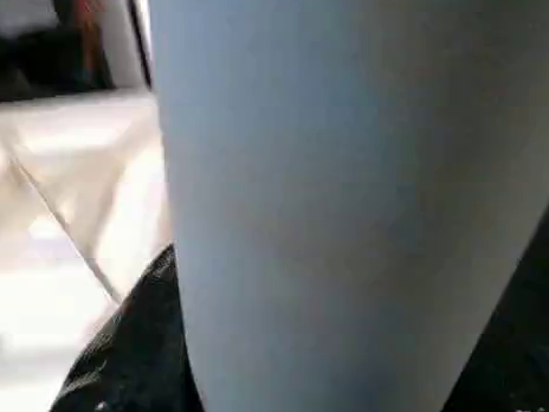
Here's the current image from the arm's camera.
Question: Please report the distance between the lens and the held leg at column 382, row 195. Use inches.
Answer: Roughly 1.8 inches from the viewpoint.

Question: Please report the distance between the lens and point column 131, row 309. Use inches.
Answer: Roughly 2.9 inches from the viewpoint.

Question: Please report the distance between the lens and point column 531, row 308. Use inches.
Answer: Roughly 11.1 inches from the viewpoint.

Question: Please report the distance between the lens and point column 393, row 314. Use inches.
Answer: Roughly 2.1 inches from the viewpoint.

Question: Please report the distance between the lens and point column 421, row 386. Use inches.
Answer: Roughly 2.5 inches from the viewpoint.

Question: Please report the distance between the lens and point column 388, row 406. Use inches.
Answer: Roughly 2.5 inches from the viewpoint.

